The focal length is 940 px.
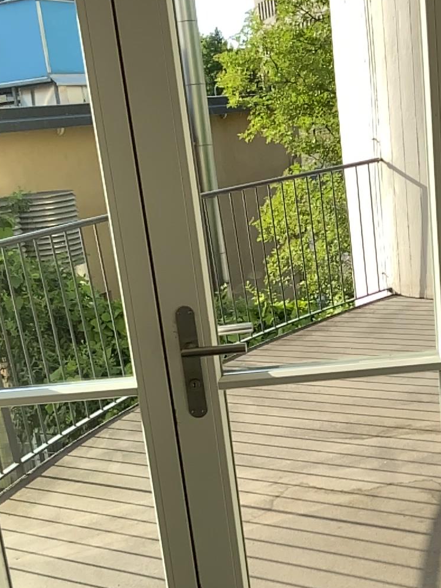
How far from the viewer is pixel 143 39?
1.79m

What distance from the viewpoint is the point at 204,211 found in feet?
6.20

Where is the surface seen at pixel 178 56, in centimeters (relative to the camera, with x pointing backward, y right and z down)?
(-180, -7, -43)

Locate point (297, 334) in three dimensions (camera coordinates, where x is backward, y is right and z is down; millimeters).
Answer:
(-2065, 169, 89)

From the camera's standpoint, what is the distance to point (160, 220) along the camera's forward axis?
6.09 ft

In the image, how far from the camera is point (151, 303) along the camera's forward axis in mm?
1893

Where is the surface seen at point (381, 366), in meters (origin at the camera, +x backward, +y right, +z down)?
(-1.86, 0.32, 0.14)

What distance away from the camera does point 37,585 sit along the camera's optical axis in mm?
2749

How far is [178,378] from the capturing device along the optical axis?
191cm

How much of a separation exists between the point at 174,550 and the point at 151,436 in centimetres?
26

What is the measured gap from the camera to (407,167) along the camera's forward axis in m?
1.81

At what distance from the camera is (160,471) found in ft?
6.42

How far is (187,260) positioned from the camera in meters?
1.87
